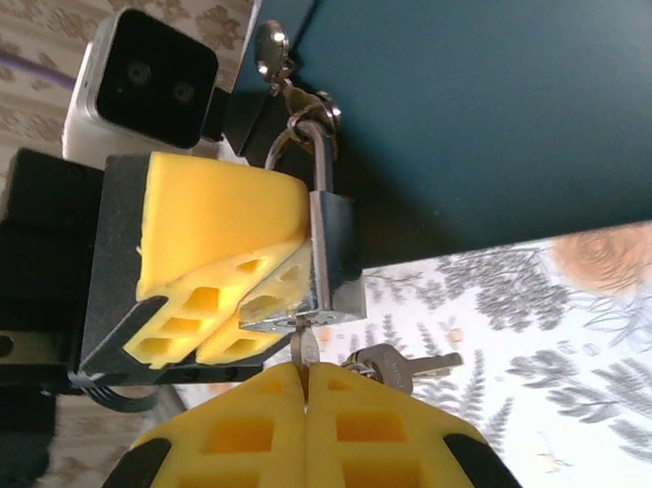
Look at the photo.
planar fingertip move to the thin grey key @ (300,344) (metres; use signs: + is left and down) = (+0.001, -0.009)
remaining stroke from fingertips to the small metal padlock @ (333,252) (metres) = 0.009
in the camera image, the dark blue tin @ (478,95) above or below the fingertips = above
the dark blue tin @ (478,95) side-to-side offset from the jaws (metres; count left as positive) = -0.026
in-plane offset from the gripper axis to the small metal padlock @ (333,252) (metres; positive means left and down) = (-0.006, -0.027)
